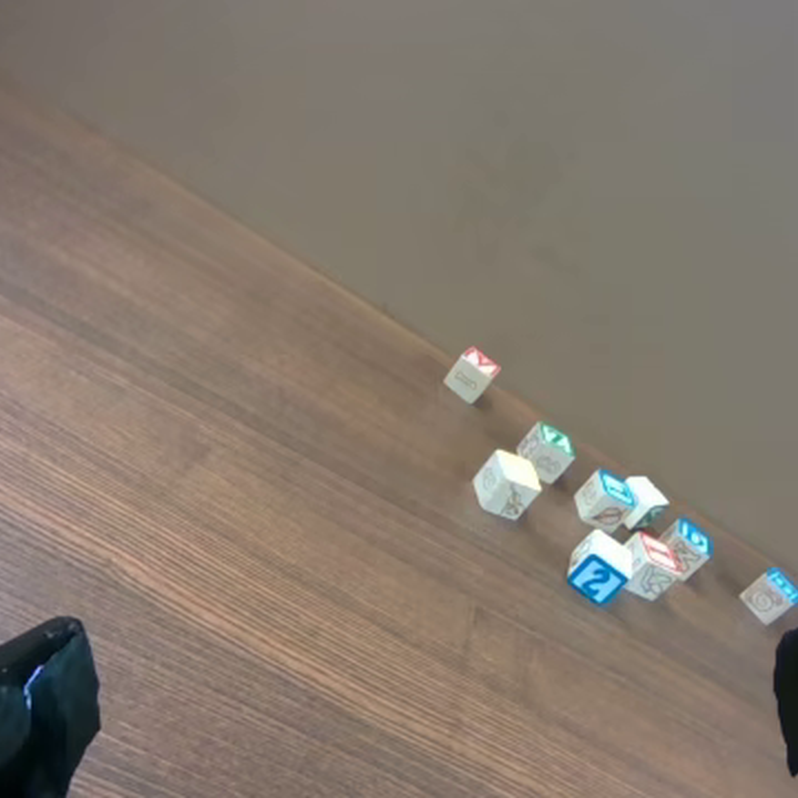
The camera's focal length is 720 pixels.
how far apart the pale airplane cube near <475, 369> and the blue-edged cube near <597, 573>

19.3 centimeters

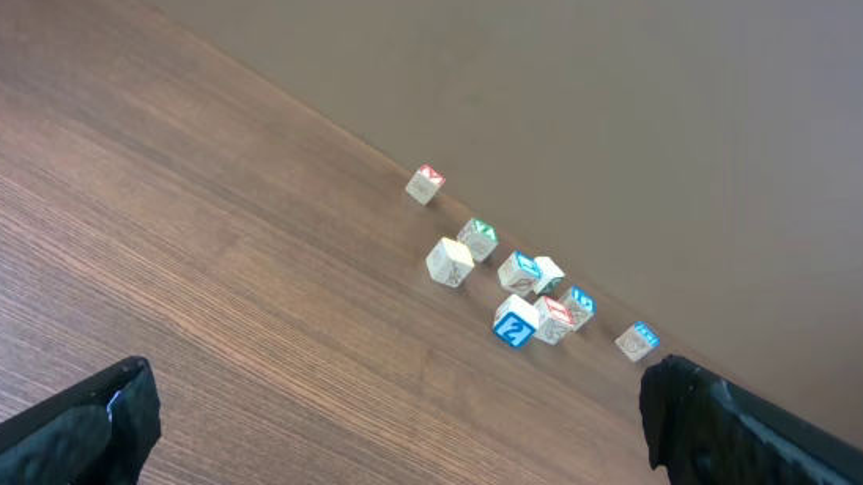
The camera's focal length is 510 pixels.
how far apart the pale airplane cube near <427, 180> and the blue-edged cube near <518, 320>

19.2 centimeters

